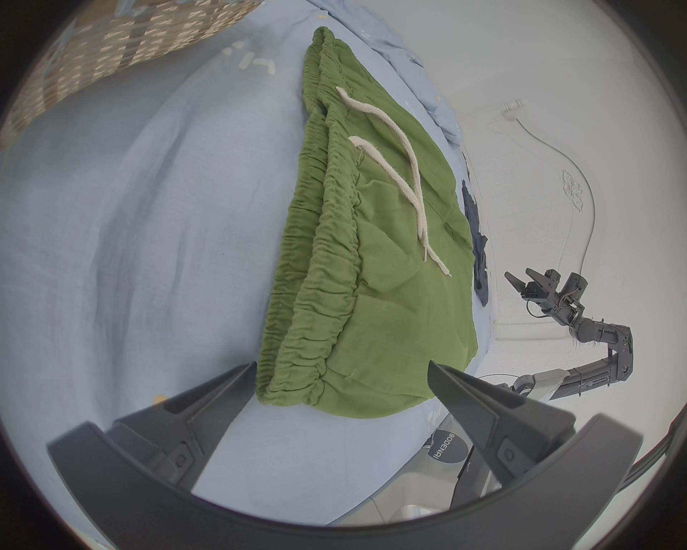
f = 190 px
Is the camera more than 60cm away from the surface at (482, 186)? yes
